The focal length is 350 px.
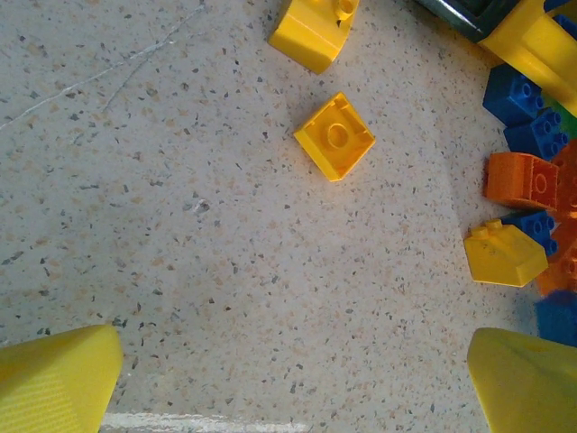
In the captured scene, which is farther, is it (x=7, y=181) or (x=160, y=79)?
(x=160, y=79)

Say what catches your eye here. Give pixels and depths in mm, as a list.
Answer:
- small yellow brick (334, 135): 171 mm

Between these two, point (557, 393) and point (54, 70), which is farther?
point (54, 70)

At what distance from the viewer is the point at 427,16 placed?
22.1cm

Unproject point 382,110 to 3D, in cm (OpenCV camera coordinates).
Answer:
(5.4, -6.1, 20.1)

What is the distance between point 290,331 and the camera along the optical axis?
16.9cm

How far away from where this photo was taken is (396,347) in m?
0.199

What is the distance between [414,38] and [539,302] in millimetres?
199

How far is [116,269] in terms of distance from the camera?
136 millimetres

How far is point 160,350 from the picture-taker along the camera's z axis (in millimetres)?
142

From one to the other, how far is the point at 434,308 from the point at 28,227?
0.210 m

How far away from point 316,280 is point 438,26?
183 mm

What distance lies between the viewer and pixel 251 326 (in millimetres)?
160

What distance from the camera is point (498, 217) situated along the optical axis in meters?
0.247

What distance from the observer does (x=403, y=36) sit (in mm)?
211

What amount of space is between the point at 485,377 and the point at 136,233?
0.126m

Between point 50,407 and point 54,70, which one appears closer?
point 50,407

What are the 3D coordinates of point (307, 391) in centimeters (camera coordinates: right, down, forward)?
(1.0, 8.7, 17.2)
